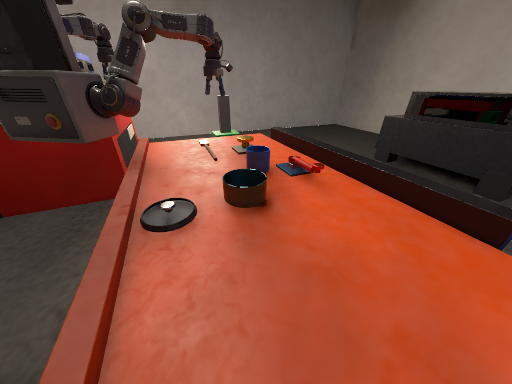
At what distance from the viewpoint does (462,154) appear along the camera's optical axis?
2357 mm

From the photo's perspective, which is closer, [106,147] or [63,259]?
[63,259]

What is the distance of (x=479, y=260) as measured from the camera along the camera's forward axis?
1.144ft

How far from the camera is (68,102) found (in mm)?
568

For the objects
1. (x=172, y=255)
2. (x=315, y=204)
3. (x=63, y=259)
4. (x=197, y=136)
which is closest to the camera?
(x=172, y=255)

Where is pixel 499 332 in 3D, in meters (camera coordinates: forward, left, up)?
(0.246, -0.317, -0.183)

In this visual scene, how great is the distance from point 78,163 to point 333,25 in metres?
6.54

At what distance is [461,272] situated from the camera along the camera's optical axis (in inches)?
12.82

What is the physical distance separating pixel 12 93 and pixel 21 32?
0.17 m

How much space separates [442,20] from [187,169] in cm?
593.2

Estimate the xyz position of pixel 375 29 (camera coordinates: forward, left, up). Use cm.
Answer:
(484.8, -306.7, 417.1)

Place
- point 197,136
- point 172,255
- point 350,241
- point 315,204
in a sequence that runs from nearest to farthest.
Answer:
point 172,255, point 350,241, point 315,204, point 197,136

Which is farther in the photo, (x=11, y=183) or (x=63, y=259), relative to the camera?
(x=11, y=183)

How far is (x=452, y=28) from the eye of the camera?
3.61 m

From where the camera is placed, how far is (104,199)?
2.10 meters

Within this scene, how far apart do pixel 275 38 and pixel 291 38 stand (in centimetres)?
46.3

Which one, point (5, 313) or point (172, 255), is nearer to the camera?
point (172, 255)

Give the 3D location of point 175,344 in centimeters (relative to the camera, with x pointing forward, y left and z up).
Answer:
(23.1, 9.9, -18.7)

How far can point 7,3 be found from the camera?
49.3 centimetres

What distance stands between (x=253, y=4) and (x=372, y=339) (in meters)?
5.89

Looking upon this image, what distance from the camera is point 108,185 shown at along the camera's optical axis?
2.05 metres

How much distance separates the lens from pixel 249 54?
4609 millimetres

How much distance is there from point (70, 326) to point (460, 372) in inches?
17.62
